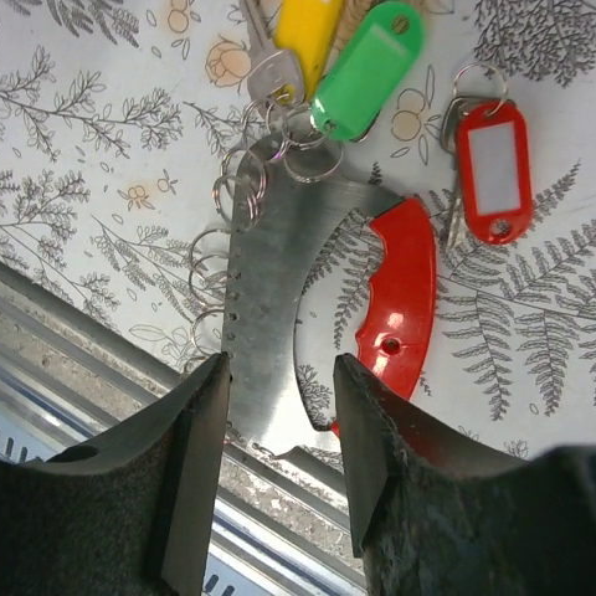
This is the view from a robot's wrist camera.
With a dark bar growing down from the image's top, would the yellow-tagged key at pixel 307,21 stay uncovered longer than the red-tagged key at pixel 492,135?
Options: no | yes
no
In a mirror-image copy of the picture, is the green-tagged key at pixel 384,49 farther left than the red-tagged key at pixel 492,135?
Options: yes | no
no
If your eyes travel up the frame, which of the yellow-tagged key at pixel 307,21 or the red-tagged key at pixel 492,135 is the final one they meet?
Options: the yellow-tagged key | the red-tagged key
the yellow-tagged key
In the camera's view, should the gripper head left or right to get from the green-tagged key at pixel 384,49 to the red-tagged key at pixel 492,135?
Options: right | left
right
